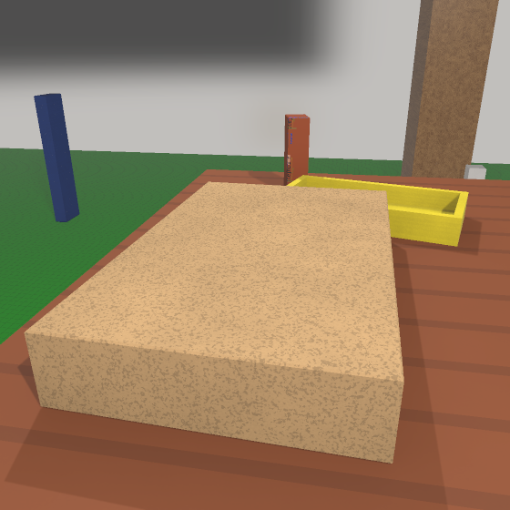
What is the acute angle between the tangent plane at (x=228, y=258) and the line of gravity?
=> Roughly 90 deg
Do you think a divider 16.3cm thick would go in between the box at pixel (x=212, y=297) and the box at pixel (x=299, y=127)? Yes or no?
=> No
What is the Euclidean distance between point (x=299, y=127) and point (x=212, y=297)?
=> Roughly 29.4cm
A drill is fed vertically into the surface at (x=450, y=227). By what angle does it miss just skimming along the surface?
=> Roughly 0 deg
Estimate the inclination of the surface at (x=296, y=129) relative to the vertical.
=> Roughly 0 deg
